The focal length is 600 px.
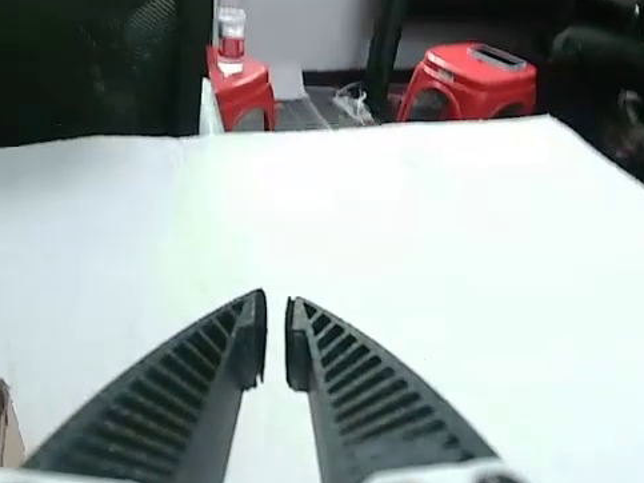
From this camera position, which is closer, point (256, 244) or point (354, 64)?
point (256, 244)

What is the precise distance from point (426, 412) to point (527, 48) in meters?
2.184

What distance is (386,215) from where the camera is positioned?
1.439 ft

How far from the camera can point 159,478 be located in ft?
0.264

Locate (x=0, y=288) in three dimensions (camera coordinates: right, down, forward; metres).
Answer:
(-0.181, 0.027, 0.337)

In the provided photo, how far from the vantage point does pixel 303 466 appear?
0.901ft

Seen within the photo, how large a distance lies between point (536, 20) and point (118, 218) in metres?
1.941

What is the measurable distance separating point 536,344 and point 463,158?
0.212m

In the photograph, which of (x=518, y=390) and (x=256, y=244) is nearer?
(x=518, y=390)

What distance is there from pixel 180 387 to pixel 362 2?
1956 mm

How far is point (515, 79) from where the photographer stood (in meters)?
1.417

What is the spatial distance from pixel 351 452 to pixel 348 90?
2.024 meters

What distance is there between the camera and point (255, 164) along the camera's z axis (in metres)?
0.471

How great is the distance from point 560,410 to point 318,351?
24.7cm

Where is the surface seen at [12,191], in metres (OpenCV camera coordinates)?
(-0.212, -0.034, 0.408)

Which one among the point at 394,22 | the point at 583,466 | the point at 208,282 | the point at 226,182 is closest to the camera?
the point at 583,466

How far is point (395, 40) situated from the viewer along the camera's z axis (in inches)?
74.19

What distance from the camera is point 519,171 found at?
514 mm

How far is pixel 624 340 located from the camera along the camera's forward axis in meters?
0.363

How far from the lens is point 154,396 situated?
98mm

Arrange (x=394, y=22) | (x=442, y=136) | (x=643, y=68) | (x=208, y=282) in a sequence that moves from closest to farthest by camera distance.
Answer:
(x=208, y=282), (x=442, y=136), (x=643, y=68), (x=394, y=22)

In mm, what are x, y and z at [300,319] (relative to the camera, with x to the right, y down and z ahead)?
(-4, 16, 125)
